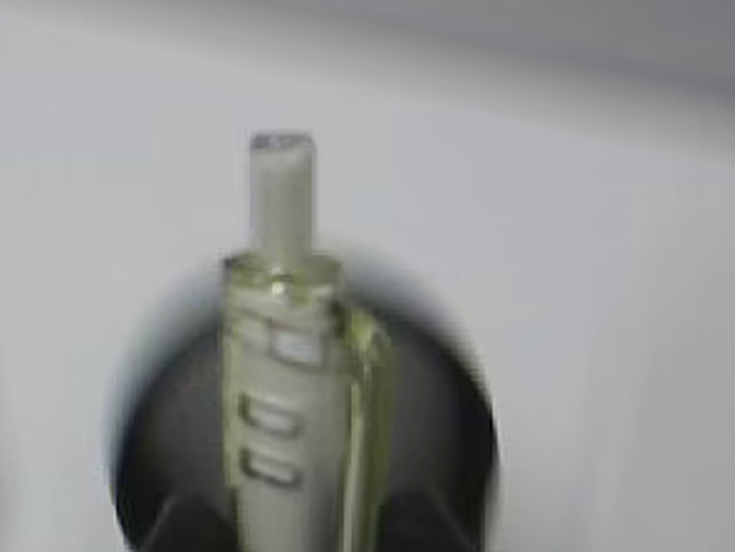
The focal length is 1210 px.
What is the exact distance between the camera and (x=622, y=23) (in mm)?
437

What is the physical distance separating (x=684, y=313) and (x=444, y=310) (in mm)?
83

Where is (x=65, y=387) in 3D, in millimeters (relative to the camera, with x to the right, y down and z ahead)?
(-104, 38, 411)

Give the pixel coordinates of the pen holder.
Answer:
[441,424]

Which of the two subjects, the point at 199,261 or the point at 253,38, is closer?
the point at 199,261

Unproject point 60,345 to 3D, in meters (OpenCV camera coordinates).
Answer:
(-0.108, 0.024, 0.423)

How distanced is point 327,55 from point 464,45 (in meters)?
0.065

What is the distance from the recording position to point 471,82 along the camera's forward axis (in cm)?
49.5

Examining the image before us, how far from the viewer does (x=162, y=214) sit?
0.462m

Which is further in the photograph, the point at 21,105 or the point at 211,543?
the point at 21,105

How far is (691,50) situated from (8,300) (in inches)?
10.17

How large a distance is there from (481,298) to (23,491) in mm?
171

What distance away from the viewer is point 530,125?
485 mm

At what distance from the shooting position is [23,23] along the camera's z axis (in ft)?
1.774

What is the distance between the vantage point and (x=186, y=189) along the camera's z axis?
0.470 m

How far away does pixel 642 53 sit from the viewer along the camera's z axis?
446 mm

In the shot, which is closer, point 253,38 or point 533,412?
point 533,412

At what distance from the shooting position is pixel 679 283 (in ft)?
1.440
